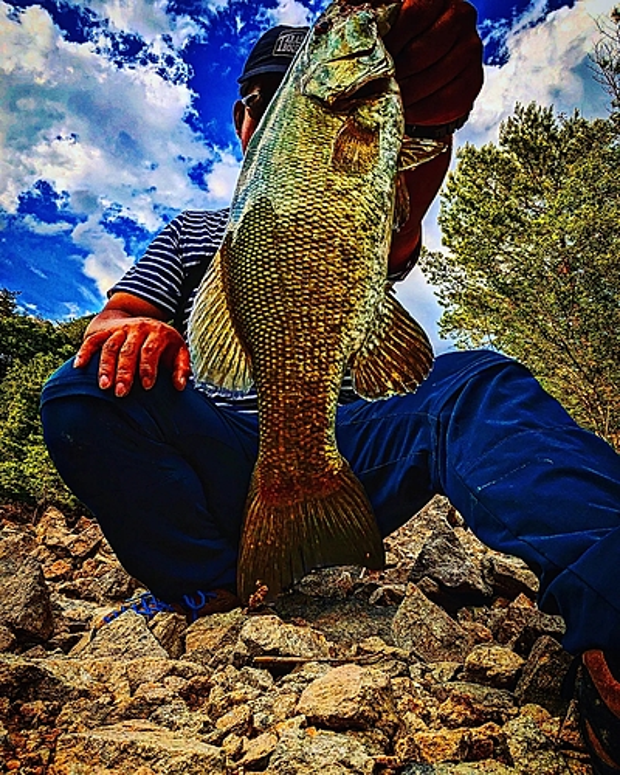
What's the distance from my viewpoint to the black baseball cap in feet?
4.8 feet
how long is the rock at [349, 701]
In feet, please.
0.3 feet
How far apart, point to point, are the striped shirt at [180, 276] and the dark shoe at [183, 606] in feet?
1.8 feet
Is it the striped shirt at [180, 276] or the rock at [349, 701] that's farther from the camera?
The striped shirt
